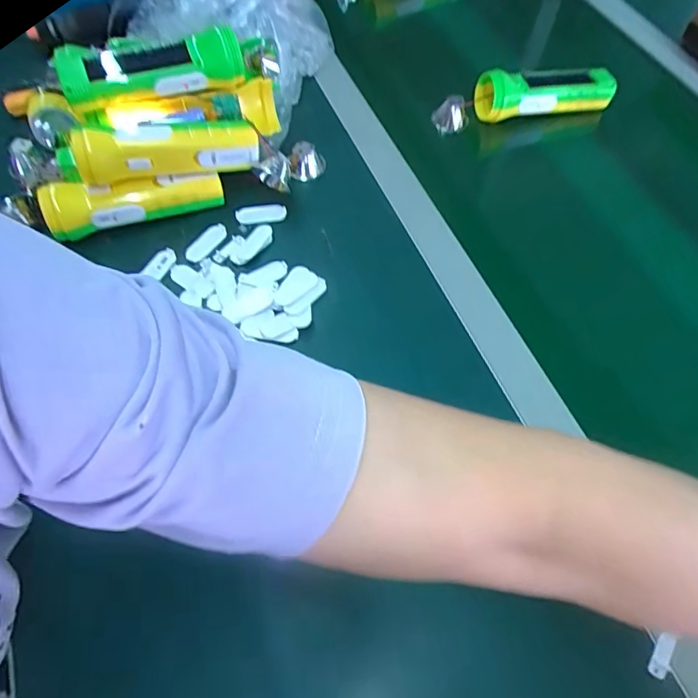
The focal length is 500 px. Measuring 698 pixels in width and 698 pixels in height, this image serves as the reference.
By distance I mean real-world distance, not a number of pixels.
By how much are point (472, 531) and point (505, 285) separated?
5.083ft

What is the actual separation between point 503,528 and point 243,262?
37.6 centimetres

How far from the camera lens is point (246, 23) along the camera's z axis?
0.58m

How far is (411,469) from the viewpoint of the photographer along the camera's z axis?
0.17 metres

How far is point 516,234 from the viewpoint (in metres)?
1.49

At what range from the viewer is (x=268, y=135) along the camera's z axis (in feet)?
1.71

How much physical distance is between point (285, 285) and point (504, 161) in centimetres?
97.3

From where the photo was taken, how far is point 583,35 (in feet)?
3.05

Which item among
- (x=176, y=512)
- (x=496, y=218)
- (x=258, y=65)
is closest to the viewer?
(x=176, y=512)

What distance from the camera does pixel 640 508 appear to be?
18.2 centimetres

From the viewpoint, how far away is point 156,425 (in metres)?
0.15

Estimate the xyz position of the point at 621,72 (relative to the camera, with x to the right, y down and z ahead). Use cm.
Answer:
(54.8, -55.7, 101.2)

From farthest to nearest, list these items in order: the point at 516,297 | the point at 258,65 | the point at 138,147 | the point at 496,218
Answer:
the point at 516,297
the point at 496,218
the point at 258,65
the point at 138,147

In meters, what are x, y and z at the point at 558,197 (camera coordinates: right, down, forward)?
(0.540, -0.392, 1.298)

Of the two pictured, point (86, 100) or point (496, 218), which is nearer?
point (86, 100)

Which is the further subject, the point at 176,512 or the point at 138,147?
the point at 138,147

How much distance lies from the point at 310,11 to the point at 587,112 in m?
0.38

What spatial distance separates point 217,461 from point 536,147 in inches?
48.66

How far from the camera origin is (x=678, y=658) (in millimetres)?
328

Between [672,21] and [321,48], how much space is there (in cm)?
91.0

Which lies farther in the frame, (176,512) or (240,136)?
(240,136)

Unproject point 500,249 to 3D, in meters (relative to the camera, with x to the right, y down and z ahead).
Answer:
(0.469, -0.308, 1.555)

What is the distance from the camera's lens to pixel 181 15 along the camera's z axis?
58.1 cm
